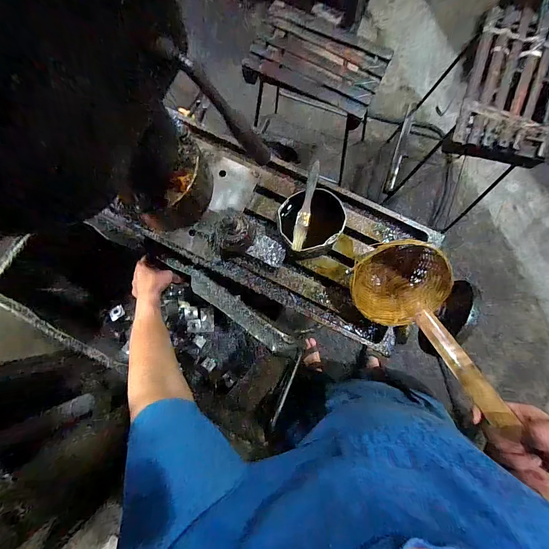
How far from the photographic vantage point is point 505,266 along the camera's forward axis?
4.224ft

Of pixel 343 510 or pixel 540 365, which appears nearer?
pixel 343 510

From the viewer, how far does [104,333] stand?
58.2 centimetres

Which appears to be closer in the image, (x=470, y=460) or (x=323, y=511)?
(x=323, y=511)

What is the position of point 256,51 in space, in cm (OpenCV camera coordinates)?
(-5.7, -68.4, 88.2)

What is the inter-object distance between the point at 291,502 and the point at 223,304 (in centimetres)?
30.1

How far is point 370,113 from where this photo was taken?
4.925 ft

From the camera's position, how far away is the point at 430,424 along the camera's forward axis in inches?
13.98

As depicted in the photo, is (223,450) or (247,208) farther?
(247,208)

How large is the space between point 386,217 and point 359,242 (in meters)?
0.078

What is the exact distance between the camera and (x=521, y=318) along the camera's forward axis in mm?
1276

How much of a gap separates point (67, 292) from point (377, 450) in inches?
23.14

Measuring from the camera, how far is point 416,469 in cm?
26.8

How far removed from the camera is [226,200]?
51.0 centimetres

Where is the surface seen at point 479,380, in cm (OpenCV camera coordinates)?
(26.7, 13.9, 36.5)

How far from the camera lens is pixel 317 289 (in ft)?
1.641

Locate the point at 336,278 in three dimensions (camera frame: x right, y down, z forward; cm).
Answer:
(10.8, 0.7, 49.4)

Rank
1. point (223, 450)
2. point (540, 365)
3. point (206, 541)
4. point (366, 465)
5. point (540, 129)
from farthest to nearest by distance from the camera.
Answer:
point (540, 365), point (540, 129), point (223, 450), point (366, 465), point (206, 541)

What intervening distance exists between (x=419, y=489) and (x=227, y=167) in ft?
1.675

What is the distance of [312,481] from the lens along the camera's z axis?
259 mm

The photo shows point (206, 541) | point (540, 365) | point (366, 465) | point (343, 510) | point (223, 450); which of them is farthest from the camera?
point (540, 365)

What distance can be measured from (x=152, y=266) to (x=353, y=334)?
0.408 meters

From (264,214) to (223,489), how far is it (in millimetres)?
408
